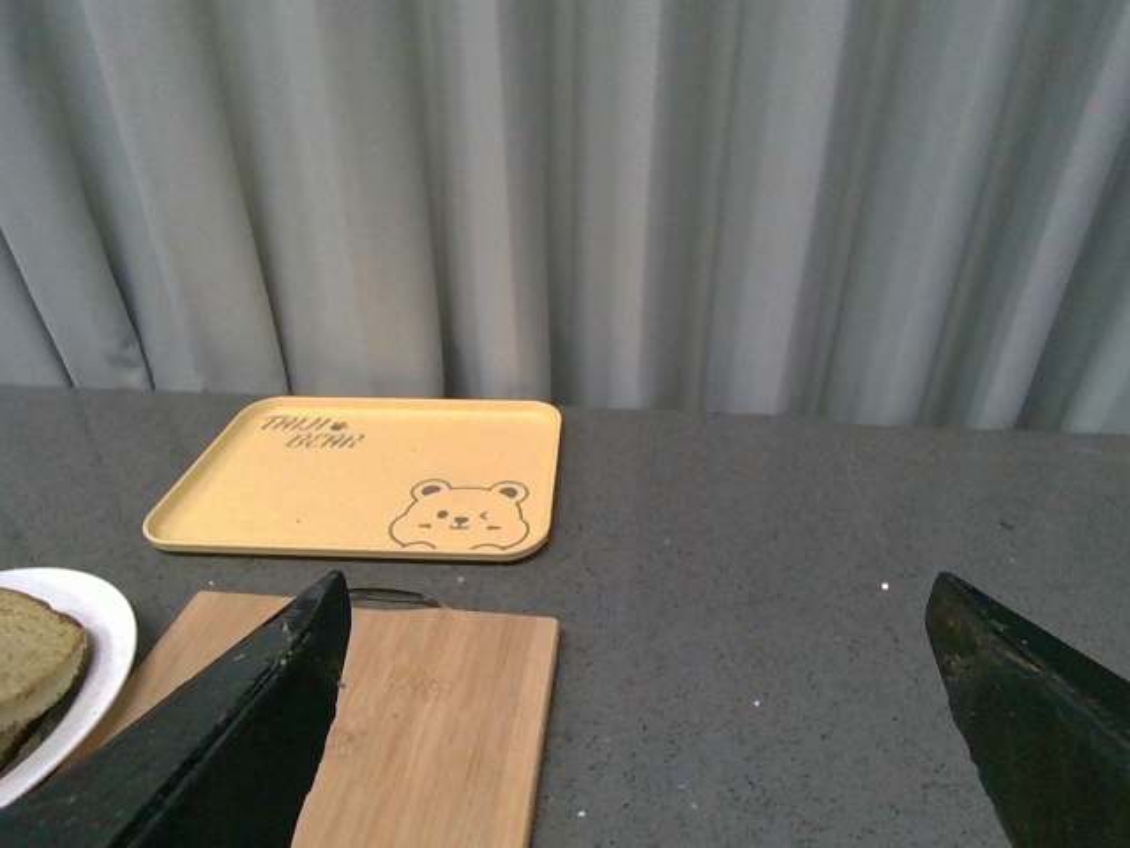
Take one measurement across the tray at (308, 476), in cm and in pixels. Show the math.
Physical size: about 31.6 cm
Edges: (183, 474), (552, 482)
Size in the image = sqrt((552 - 183)^2 + (482 - 474)^2) = 369 px
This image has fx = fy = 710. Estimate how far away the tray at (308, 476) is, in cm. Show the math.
Depth = focal length * physical size / size in the image = 710 * 31.6 / 369 = 60.8 cm
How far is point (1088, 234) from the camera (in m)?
0.62
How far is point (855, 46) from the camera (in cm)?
54.9
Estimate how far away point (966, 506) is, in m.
0.57
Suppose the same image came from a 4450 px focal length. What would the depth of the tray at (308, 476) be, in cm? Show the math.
Depth = focal length * physical size / size in the image = 4450 * 31.6 / 369 = 381.1 cm
